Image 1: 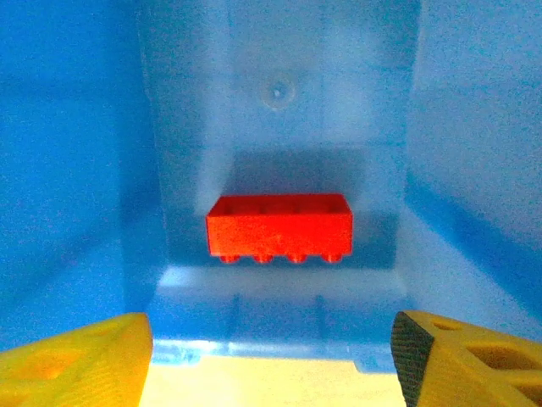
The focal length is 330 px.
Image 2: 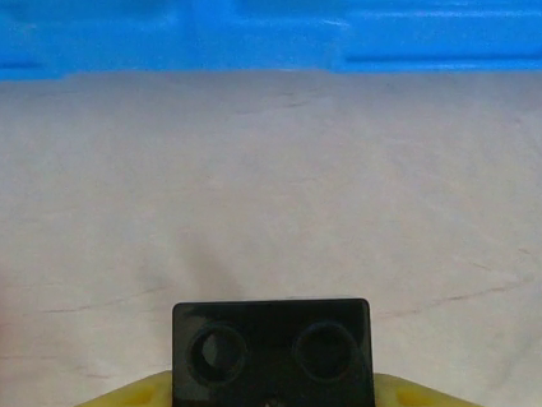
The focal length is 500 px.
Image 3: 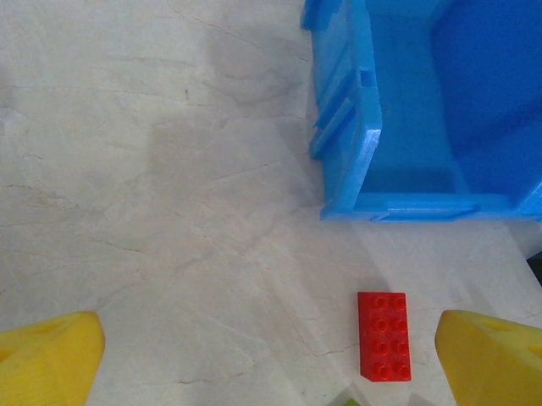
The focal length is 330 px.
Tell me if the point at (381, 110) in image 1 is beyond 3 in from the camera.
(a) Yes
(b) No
a
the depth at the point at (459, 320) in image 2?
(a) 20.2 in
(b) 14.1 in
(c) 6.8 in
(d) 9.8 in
c
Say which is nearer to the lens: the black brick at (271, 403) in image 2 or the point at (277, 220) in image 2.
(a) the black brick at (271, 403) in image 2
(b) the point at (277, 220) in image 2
a
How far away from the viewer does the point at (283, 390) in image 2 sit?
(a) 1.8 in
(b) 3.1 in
b
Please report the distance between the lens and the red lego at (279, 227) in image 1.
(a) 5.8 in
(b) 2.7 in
a
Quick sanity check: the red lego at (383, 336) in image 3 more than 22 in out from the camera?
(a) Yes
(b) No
b
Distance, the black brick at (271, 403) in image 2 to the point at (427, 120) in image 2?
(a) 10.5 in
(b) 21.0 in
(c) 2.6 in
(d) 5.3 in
d
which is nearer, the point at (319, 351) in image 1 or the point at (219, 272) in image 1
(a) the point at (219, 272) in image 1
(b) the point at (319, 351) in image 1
b
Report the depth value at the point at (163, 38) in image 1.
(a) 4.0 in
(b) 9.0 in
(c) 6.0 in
c
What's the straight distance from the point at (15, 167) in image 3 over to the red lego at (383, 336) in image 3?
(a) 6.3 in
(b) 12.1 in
b
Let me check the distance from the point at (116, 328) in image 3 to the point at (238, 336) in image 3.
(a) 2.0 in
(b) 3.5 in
b
